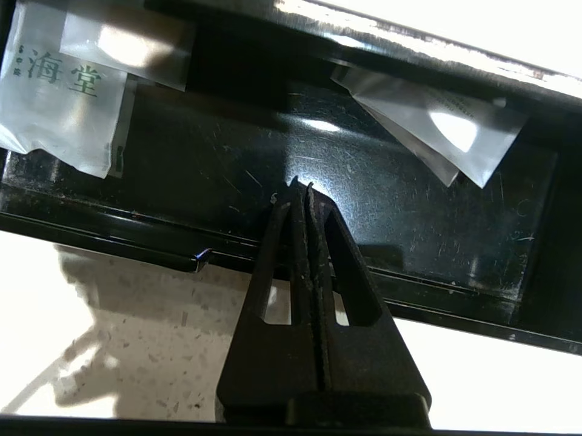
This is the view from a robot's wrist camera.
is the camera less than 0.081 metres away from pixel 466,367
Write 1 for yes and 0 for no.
0
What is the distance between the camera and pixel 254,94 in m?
Around 0.150 metres.
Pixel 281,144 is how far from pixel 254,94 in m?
It comes to 0.021 metres.
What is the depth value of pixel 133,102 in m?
I'd estimate 0.145 metres.
